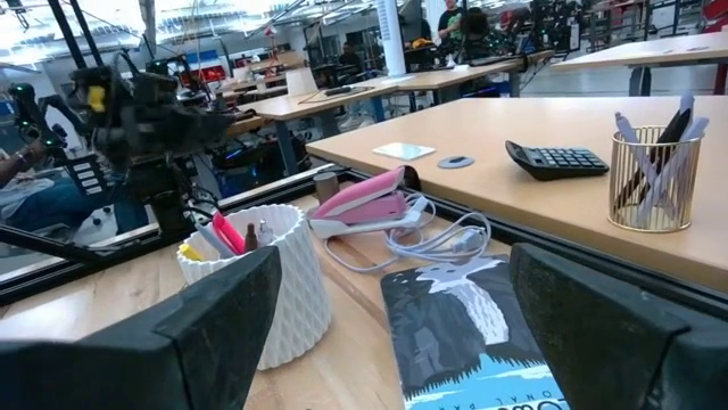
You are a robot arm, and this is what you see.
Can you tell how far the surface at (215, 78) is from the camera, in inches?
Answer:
142.5 in
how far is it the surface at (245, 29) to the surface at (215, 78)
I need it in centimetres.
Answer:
93.5 cm
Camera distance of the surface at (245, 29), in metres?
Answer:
4.169 m
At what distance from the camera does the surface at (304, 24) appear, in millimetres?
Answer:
4350 mm
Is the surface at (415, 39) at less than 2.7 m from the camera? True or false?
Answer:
False
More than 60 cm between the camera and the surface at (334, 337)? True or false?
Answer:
False
